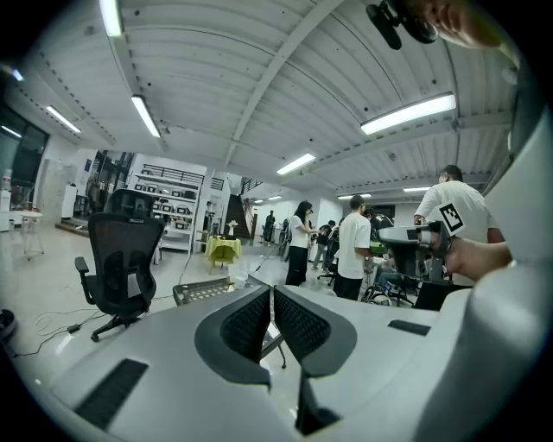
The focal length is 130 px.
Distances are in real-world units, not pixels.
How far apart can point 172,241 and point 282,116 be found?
4.075m

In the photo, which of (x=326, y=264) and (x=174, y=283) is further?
(x=326, y=264)

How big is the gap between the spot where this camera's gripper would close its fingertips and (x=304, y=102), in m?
2.223

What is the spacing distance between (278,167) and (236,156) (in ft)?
4.235

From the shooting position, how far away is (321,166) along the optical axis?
295.2 centimetres

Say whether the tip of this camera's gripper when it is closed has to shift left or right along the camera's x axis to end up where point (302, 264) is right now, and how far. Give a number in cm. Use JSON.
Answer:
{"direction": "right", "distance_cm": 42.4}

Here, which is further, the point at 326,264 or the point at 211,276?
the point at 326,264

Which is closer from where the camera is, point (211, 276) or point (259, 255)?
point (211, 276)

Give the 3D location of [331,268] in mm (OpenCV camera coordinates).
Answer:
(1263, 1047, 2620)

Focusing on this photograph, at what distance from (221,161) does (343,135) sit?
346.7cm

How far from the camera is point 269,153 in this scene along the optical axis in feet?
9.902

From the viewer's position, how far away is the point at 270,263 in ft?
12.129

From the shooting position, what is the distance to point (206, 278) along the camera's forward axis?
2079mm

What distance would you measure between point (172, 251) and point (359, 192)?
6.023 m

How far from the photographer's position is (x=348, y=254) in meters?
1.257

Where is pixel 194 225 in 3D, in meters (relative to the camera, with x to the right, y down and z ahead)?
(-2.290, 0.135, 3.471)

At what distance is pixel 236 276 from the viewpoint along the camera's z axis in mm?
858

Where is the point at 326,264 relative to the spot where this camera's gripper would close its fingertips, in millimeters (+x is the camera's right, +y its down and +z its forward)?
(1175, 926, 2625)

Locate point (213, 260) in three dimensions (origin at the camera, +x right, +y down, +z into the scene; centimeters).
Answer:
(-117.0, 77.1, 237.8)

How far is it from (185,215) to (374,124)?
4.117 metres

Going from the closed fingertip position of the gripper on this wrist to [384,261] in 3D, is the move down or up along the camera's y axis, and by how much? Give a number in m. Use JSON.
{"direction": "down", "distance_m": 0.660}

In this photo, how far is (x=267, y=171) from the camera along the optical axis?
4198 millimetres

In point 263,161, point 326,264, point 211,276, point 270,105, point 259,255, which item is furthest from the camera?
point 259,255

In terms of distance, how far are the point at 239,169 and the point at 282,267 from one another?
3.341 meters

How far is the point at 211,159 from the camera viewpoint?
3649mm

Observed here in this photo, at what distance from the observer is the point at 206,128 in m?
2.193

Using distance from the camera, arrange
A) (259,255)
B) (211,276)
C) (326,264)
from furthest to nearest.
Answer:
(259,255)
(326,264)
(211,276)
